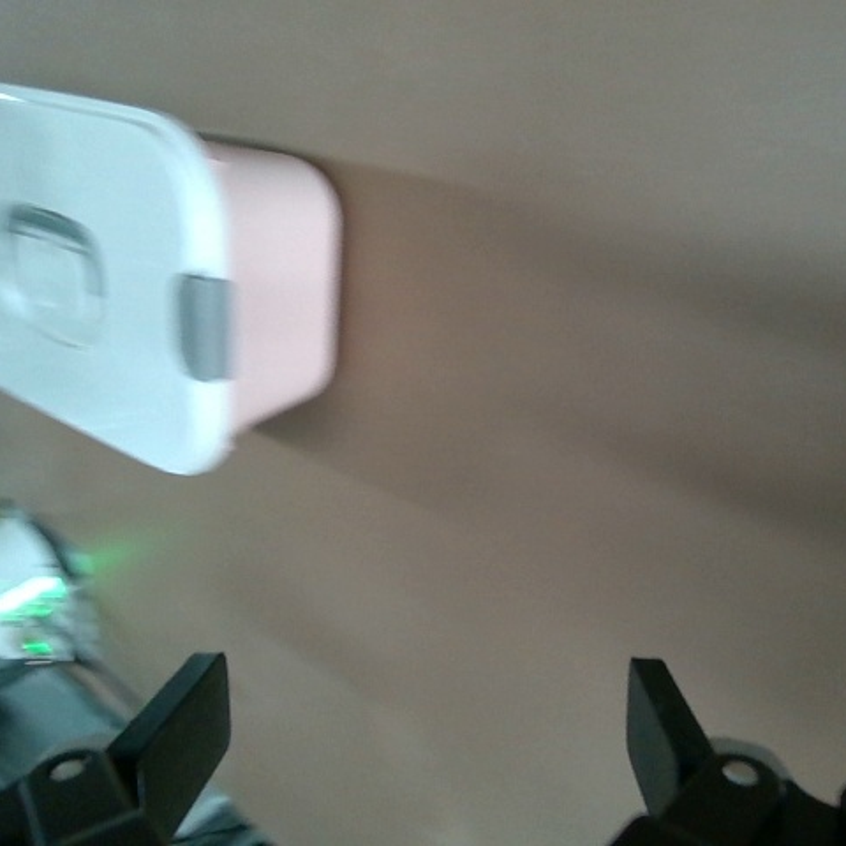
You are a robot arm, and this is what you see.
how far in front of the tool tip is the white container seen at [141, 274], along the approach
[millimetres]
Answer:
263 mm
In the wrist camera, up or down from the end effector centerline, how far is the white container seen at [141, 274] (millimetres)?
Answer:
122 mm up
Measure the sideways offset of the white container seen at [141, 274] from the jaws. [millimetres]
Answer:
191 mm left
